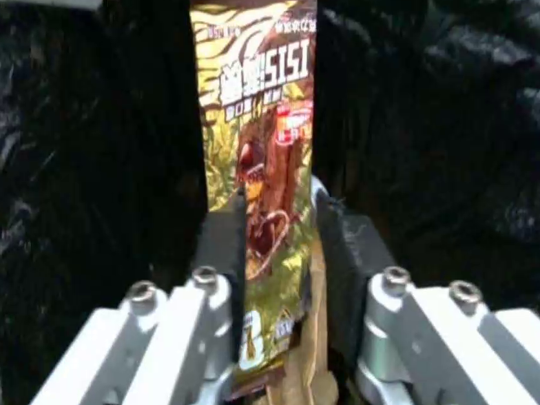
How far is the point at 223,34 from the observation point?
163 millimetres

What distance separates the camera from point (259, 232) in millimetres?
210

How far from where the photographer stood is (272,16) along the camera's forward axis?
6.78 inches

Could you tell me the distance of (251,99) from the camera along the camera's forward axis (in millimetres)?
185

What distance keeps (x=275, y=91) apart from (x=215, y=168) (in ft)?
0.163

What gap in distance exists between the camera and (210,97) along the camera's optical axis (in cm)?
17.3

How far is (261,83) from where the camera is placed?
0.601 ft

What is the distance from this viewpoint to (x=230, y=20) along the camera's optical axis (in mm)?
163

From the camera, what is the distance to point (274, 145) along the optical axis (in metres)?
0.200

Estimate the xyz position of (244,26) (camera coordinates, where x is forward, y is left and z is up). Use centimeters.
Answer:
(16.7, 1.4, 6.9)

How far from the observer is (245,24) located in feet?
0.548

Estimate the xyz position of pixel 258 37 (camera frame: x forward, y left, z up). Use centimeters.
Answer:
(17.2, 0.6, 6.7)

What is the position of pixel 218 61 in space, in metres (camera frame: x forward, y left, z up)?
(0.166, 0.027, 0.056)
